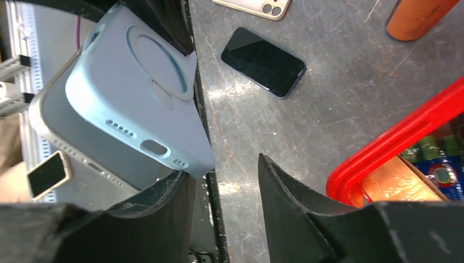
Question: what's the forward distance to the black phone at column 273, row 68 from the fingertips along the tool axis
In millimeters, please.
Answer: 254 millimeters from the fingertips.

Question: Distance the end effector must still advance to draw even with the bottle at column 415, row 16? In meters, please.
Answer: 0.185 meters or so.

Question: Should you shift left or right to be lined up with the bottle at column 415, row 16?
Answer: right

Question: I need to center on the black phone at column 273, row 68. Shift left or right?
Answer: It's right for the black phone at column 273, row 68.

